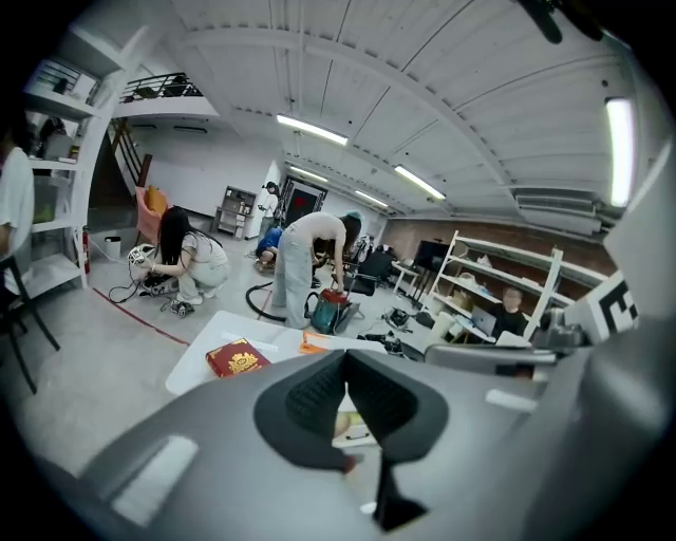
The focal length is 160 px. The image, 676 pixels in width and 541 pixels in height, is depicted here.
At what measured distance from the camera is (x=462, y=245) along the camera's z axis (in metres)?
3.187

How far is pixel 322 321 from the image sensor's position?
5.242ft

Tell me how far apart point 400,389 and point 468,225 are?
4.471 m

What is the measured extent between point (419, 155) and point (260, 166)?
371.9 cm

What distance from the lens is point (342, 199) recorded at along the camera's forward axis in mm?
5676

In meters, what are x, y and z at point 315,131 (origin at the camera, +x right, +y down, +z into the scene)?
(-0.428, -2.152, 1.989)

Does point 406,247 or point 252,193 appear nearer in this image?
point 252,193

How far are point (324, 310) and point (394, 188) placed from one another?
13.823 ft

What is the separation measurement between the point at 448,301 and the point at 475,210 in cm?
240.8

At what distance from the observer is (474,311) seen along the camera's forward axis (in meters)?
1.367

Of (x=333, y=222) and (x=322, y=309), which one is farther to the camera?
(x=322, y=309)

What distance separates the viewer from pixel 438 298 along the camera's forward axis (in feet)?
9.510

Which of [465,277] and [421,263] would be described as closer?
[465,277]

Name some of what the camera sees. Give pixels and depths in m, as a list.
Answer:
- red vacuum [330, 310]: 1.579 m
- red book [238, 359]: 0.457 m

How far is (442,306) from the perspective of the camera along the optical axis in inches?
117.73

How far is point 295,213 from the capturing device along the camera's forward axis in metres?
7.289

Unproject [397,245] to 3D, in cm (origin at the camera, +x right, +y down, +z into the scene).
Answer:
(202.5, -90.5, 567.7)

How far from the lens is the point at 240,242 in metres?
3.444
